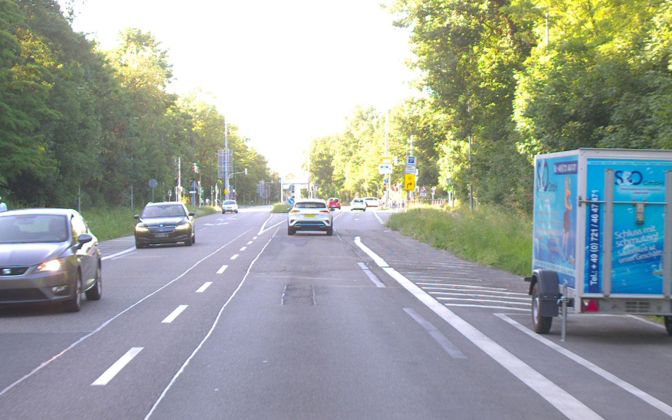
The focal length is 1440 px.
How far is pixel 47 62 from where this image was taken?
72.3 m

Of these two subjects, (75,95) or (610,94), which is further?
(75,95)

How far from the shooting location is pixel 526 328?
17394 millimetres

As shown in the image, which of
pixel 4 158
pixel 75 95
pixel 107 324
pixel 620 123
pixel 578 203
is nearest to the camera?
pixel 578 203

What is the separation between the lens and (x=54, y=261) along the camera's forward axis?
19738 mm

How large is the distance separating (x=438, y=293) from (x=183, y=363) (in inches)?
428

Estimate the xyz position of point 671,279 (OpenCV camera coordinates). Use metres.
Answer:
(3.60, 0.74, 15.53)

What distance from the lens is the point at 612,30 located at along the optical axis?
1847 inches

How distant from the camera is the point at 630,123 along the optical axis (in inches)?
1677

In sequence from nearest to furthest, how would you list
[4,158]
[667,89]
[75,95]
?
[667,89] < [4,158] < [75,95]

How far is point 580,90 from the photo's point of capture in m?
44.7

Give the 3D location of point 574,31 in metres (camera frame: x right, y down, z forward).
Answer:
(8.35, -6.20, 50.59)

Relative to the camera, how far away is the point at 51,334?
1637 cm

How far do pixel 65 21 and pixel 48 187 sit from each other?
29.9ft

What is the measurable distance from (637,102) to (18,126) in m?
38.2

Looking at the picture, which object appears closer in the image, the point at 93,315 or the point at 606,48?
the point at 93,315

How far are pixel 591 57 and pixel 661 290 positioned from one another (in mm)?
30198

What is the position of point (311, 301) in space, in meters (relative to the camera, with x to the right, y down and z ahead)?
(-0.36, 1.35, 21.50)

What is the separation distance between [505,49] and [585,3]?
24.2 meters

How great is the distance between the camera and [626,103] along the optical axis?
4224cm

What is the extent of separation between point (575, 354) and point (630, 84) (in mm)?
27784

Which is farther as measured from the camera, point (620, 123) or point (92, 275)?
point (620, 123)

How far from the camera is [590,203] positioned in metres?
15.5
